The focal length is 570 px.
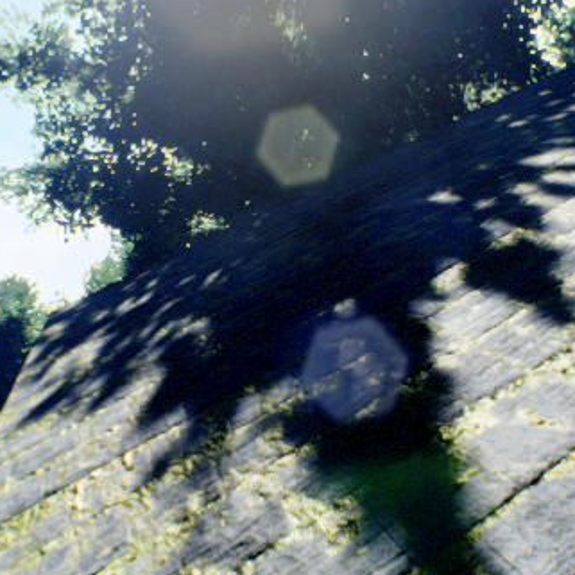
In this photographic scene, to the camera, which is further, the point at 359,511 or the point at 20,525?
the point at 20,525

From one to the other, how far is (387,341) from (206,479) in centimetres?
89

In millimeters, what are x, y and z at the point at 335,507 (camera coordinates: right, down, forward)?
(136, 586, 1590)

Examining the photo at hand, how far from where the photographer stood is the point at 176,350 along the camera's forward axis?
141 inches

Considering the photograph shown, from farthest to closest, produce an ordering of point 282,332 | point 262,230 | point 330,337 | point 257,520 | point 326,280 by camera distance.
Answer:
point 262,230, point 326,280, point 282,332, point 330,337, point 257,520

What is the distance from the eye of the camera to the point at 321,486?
1704 millimetres

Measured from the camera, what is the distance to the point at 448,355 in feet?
6.77

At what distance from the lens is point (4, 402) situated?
72.2 meters

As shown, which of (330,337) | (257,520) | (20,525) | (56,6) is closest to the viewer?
(257,520)

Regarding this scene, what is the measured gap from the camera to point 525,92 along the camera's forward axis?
27.3 feet

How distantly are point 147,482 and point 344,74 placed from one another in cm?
2352

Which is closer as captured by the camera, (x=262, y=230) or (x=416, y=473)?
(x=416, y=473)

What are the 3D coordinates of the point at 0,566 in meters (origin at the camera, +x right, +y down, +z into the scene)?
(-0.97, 0.94, 2.10)

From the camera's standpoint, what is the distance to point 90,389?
11.8 ft

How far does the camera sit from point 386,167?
23.2 ft

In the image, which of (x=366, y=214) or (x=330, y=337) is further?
(x=366, y=214)

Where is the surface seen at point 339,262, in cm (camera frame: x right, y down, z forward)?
(36, -18, 386)

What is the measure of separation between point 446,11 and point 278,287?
22.3 meters

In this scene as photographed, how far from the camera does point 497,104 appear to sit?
8331mm

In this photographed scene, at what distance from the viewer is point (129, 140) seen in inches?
910

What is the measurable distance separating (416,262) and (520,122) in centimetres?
375

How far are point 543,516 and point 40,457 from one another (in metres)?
2.41

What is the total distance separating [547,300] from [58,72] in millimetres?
25160
